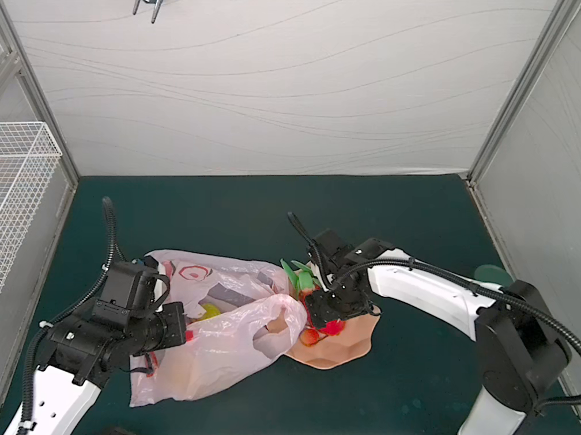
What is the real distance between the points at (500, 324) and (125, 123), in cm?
97.9
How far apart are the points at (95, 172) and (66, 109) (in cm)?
21.9
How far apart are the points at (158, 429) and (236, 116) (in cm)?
75.6
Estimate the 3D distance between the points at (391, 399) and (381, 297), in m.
0.326
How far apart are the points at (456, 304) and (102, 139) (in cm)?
98.5
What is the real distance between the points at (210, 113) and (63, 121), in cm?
39.2
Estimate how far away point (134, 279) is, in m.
0.541
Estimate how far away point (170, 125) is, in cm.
113.3
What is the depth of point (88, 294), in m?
0.550
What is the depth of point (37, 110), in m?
1.060
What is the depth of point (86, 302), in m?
0.546
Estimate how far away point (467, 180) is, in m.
1.274
